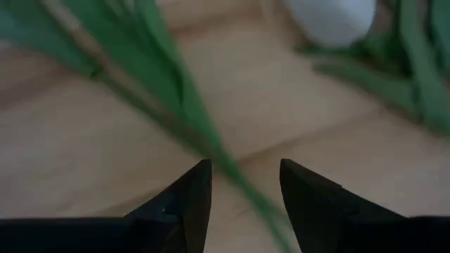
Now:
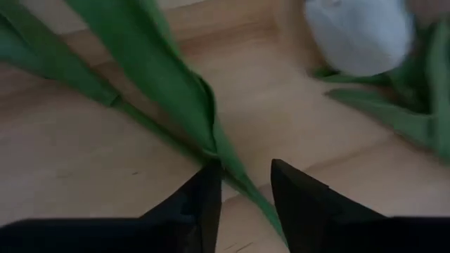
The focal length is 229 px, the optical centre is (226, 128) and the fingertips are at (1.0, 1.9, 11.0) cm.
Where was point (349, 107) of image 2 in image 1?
[336, 81]
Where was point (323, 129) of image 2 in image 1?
[311, 102]
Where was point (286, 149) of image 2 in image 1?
[275, 122]
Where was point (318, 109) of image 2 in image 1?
[306, 84]
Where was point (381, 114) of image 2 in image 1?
[365, 86]
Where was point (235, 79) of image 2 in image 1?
[224, 60]
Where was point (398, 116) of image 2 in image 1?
[382, 85]
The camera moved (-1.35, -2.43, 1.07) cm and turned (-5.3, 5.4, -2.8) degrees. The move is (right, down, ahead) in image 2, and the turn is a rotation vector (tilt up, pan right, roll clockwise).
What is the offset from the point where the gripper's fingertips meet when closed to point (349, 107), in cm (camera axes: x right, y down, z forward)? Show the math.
Match in image 1: (336, 81)
Lens distortion: small
With the camera's turn undone = (336, 81) rotated by (5.3, -5.4, 2.8) degrees = (315, 66)
Shift in y = 66 - 107 = -41 px
Pixels from centre = 66 - 128 = -62 px
Depth = (focal length * move down - pixels from centre * move ahead) / shift = (229 * (-2.43) - (-62) * 1.07) / (-41) = (-556.47 - (-66.34)) / (-41) = -490.13 / (-41) = 12.0 cm
Right of the camera = (x - centre x) * depth / focal length = (349 - 226) * 12.0 / 229 = 6.4 cm
Down from the camera = (y - centre y) * depth / focal length = (107 - 128) * 12.0 / 229 = -1.1 cm
From the fingertips = (right, down, depth) - fingertips = (6.4, -1.1, 12.0) - (1.0, 1.9, 11.0) = (5.4, -3.0, 1.0) cm
Between the fingers? no
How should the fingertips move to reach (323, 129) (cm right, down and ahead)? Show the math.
Match in image 1: (311, 102)
Lens distortion: small
With the camera's turn undone = (311, 102) rotated by (5.3, -5.4, 2.8) degrees = (290, 85)
Shift in y = 85 - 129 = -44 px
Pixels from centre = 85 - 128 = -43 px
Depth = (focal length * move down - pixels from centre * move ahead) / shift = (229 * (-2.43) - (-43) * 1.07) / (-44) = (-556.47 - (-46.01)) / (-44) = -510.46 / (-44) = 11.6 cm
Right of the camera = (x - centre x) * depth / focal length = (323 - 226) * 11.6 / 229 = 4.9 cm
Down from the camera = (y - centre y) * depth / focal length = (129 - 128) * 11.6 / 229 = 0.1 cm
From the fingertips = (right, down, depth) - fingertips = (4.9, 0.1, 11.6) - (1.0, 1.9, 11.0) = (3.9, -1.8, 0.6) cm
Between the fingers? maybe
